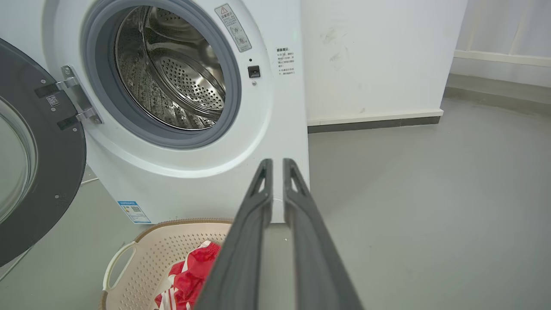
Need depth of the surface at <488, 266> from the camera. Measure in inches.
19.6 in
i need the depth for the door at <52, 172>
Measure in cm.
43.8 cm
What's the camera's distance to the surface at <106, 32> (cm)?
43.1 cm
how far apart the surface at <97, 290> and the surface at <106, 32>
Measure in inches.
26.6 in
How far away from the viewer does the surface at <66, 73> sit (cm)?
45.1 cm
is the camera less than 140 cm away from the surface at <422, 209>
yes
